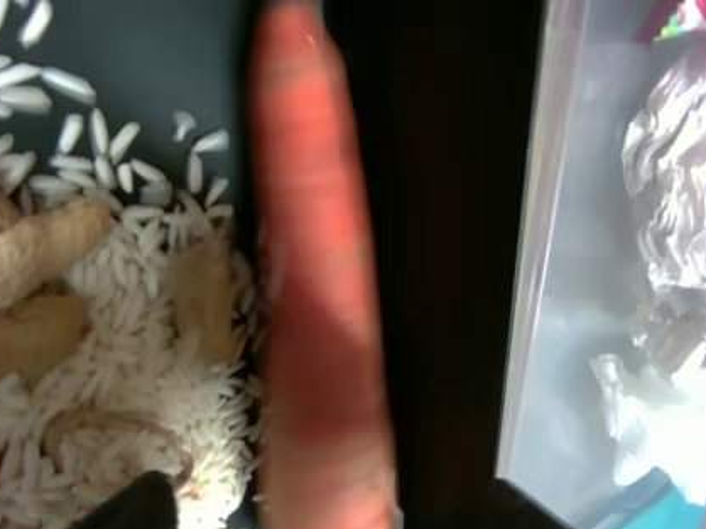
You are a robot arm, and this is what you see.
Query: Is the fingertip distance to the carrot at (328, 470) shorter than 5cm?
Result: yes
